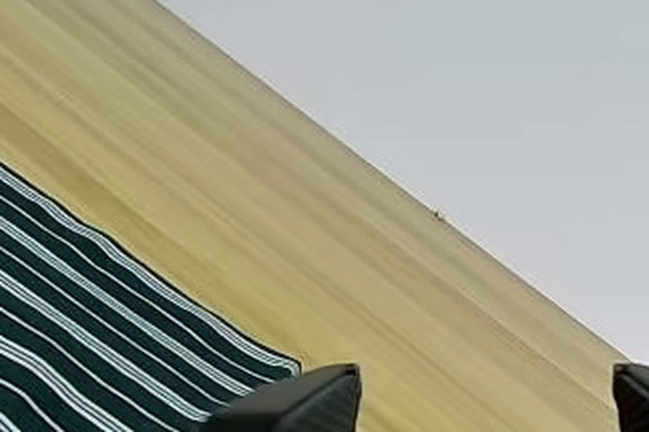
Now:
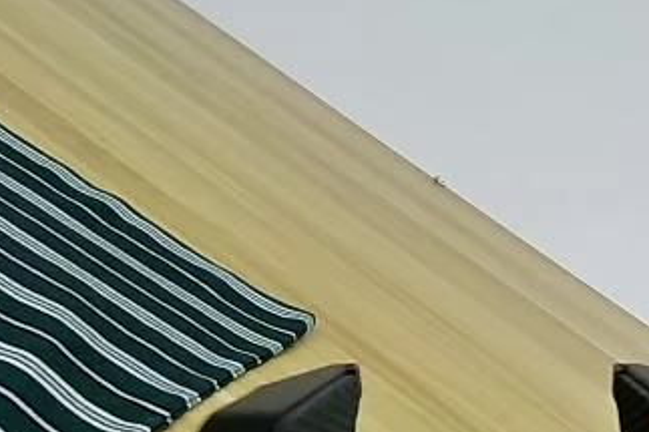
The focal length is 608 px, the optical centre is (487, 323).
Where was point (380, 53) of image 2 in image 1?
[386, 87]
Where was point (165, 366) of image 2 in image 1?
[139, 421]
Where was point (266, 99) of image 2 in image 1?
[269, 129]
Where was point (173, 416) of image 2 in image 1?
out of view
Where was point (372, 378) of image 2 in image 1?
[357, 431]
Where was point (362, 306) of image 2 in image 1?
[352, 351]
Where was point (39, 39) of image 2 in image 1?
[41, 64]
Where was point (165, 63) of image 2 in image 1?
[169, 91]
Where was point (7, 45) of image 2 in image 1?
[7, 71]
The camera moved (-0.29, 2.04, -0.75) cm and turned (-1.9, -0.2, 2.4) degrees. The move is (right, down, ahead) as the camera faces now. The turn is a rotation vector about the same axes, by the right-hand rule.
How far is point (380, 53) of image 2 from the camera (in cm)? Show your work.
In image 1: (386, 87)
Lens distortion: small
With the camera's turn undone = (386, 87) rotated by (1.9, 0.2, -2.4) degrees = (376, 68)
Disparity in y = 68 - 53 = 15 px
Pixels from centre = 68 - 323 = -255 px
Depth = (focal length * move down - pixels from centre * move ahead) / disparity = (608 * 2.04 - (-255) * (-0.75)) / 15 = (1240.32 - 191.25) / 15 = 1049.07 / 15 = 69.9 cm
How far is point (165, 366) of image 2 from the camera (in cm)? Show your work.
In image 1: (139, 421)
Lens distortion: small
With the camera's turn undone = (139, 421) rotated by (1.9, 0.2, -2.4) degrees = (148, 415)
Disparity in y = 415 - 366 = 49 px
Pixels from centre = 415 - 323 = 92 px
Depth = (focal length * move down - pixels from centre * move ahead) / disparity = (608 * 2.04 - 92 * (-0.75)) / 49 = (1240.32 - (-69)) / 49 = 1309.32 / 49 = 26.7 cm
